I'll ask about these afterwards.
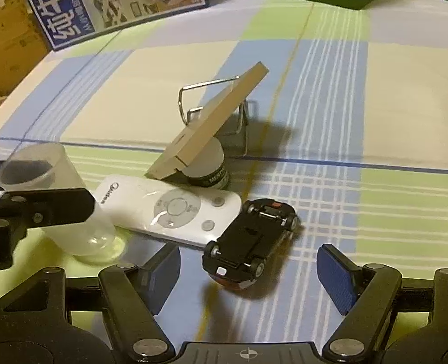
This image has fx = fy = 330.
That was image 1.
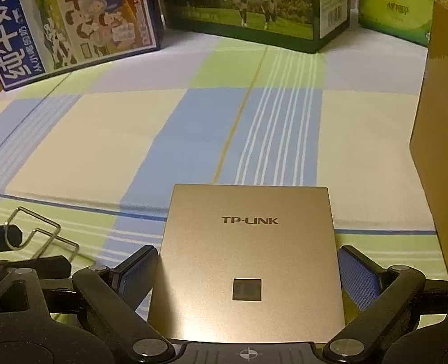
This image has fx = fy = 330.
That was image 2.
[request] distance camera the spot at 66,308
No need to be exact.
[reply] ~85 millimeters
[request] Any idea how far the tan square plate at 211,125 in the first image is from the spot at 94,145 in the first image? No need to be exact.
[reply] ~158 millimeters
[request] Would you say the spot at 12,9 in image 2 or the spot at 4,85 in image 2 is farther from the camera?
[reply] The spot at 4,85 in image 2
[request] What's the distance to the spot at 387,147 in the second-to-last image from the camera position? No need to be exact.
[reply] ~218 millimeters
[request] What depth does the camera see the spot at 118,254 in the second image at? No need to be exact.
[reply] ~219 millimeters
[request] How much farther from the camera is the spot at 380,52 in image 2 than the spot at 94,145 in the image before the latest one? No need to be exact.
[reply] 69 millimeters
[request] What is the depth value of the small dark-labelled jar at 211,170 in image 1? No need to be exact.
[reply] ~214 millimeters
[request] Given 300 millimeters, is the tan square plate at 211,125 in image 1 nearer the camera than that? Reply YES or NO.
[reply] YES
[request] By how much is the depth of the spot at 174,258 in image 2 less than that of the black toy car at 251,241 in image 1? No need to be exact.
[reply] 36 millimeters
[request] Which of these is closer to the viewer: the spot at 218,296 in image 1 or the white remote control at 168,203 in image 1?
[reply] The spot at 218,296 in image 1
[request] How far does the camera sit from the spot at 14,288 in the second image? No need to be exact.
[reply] ~75 millimeters
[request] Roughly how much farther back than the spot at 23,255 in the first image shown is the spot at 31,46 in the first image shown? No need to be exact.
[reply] ~713 millimeters
